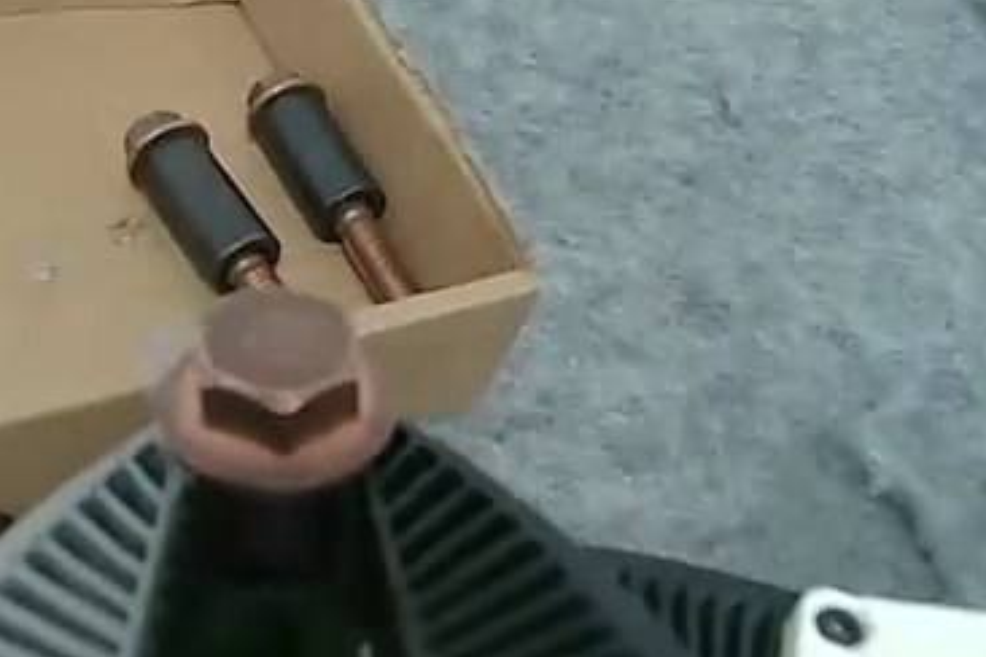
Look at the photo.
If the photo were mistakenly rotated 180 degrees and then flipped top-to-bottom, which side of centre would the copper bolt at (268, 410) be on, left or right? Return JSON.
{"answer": "right"}
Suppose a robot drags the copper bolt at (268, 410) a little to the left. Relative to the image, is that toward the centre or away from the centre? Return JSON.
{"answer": "away from the centre"}
